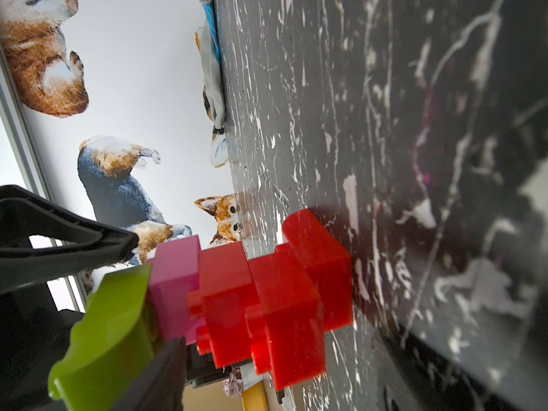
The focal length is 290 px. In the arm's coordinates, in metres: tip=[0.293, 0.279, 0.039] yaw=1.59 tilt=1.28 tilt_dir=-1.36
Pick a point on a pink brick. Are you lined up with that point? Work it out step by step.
Pink brick: pixel (174, 282)
Going straight down, the gripper lands at: (308, 345)
Gap right in the picture ≈ -0.034 m
Gap up in the picture ≈ 0.003 m
Picture right, in the arm's axes = (cos(yaw), sin(yaw)) = (cos(1.59), sin(1.59)) = (-0.019, 1.000)
Picture up, in the arm's axes = (-sin(yaw), cos(yaw)) = (-1.000, -0.019)
Move = gap right × picture right + gap up × picture up = -0.034 × (-0.019, 1.000) + 0.003 × (-1.000, -0.019) = (-0.002, -0.034) m
New position = tip + move = (0.293, 0.279) + (-0.002, -0.034) = (0.291, 0.245) m
Distance to move = √((-0.002)² + (-0.034)²) = 0.034 m
Lined up (within 0.02 m)? 0.034 ≥ 0.02, so no
